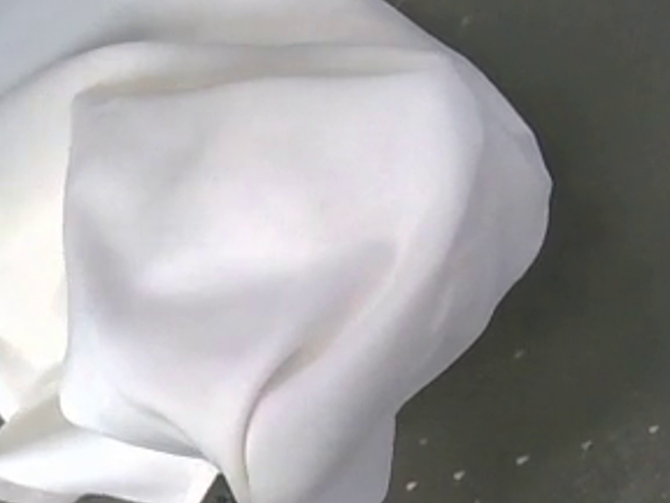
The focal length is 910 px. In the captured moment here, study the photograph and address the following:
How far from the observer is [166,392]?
0.448 feet

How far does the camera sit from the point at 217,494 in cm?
12.1

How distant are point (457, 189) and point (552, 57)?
8.6 cm

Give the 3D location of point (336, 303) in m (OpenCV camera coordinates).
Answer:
(0.000, 0.008, 0.136)

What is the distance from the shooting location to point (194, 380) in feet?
0.444

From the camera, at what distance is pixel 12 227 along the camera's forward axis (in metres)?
0.224

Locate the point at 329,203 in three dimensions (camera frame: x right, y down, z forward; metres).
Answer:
(-0.001, -0.007, 0.144)

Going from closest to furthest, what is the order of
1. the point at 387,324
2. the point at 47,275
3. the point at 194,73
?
the point at 387,324 → the point at 194,73 → the point at 47,275

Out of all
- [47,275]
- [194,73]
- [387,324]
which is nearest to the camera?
[387,324]

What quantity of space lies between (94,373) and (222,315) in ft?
0.082

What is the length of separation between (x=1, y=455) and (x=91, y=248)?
3.30 inches

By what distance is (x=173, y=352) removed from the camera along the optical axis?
0.456ft

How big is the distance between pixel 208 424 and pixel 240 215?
0.035 metres

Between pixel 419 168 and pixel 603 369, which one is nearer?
pixel 419 168

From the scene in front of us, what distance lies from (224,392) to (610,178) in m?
0.116

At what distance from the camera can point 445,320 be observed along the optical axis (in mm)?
140

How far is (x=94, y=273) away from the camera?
5.91 inches

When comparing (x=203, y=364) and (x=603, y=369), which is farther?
(x=603, y=369)

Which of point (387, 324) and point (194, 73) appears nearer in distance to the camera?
point (387, 324)

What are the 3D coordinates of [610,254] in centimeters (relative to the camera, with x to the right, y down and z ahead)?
(6.2, 0.1, 21.1)

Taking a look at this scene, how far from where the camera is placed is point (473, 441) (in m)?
0.216

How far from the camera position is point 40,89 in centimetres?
21.9

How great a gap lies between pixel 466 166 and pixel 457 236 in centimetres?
1.1
